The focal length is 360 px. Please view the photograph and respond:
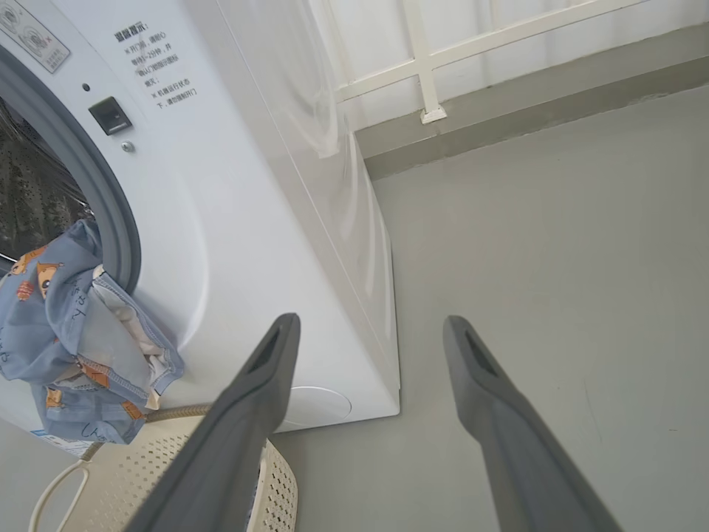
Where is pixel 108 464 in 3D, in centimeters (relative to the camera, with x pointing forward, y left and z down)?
(46.8, 32.3, 26.0)

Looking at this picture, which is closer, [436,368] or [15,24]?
[15,24]

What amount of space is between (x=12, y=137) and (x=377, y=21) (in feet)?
2.521

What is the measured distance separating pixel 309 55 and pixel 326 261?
283 millimetres

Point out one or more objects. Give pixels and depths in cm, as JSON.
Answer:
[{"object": "low ledge", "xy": [478, 115], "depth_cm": 91.0}]

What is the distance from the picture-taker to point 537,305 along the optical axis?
21.29 inches

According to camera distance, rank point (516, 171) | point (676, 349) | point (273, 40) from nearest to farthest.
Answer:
point (273, 40) → point (676, 349) → point (516, 171)

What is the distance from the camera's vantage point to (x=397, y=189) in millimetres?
924

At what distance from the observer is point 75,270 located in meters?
0.345

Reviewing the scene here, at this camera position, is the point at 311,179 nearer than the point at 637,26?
Yes

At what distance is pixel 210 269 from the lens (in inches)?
12.25

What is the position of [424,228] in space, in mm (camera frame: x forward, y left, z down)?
(772, -148, -78)

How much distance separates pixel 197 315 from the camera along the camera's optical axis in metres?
0.352

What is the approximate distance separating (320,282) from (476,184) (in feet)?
2.065

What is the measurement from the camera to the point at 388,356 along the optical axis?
1.526ft

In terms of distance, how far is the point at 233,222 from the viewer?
280 millimetres

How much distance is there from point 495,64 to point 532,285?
723mm

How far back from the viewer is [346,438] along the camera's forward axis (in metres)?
0.495
